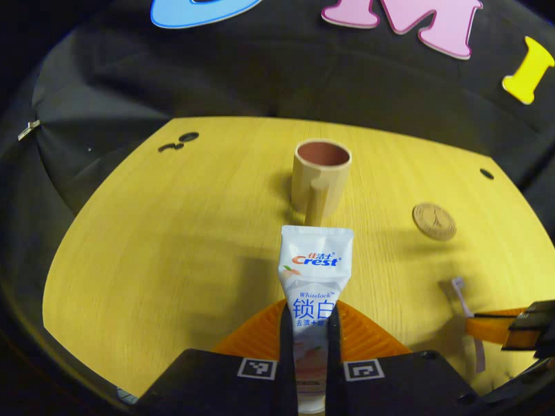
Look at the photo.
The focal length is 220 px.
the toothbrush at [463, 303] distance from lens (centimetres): 19.6
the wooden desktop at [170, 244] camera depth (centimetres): 28.7
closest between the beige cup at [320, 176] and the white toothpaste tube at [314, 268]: white toothpaste tube
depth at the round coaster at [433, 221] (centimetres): 30.8
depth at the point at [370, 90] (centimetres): 42.5
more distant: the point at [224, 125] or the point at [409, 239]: point at [224, 125]
